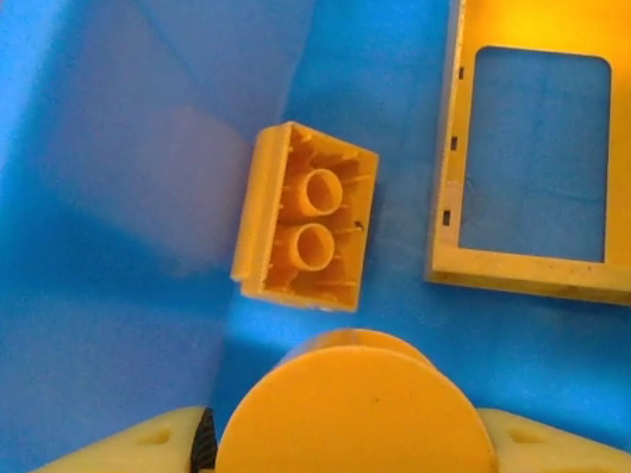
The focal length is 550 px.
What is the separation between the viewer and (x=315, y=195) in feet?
0.515

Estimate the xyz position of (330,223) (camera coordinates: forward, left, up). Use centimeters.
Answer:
(16.0, -0.5, 0.4)

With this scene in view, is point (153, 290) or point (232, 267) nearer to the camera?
point (153, 290)

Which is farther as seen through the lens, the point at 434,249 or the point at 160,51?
the point at 434,249

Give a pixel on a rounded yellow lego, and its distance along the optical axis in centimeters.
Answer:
[351, 385], 6.9 centimeters

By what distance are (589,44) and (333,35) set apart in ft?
0.281

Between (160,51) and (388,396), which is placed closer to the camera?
(388,396)

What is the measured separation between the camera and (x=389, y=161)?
0.593ft

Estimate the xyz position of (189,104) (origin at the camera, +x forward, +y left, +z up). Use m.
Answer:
(0.125, 0.029, 0.030)

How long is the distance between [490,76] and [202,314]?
12.0 cm

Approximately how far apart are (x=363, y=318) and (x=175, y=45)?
0.324ft

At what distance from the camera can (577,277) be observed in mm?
136

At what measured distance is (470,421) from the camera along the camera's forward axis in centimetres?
6.8

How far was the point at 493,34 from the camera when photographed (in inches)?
7.04

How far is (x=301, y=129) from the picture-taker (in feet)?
0.497

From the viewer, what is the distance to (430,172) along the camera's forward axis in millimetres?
178

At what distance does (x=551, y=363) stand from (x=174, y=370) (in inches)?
4.34

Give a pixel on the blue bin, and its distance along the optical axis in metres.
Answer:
[65,245], 0.095 metres

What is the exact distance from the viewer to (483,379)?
0.541 feet
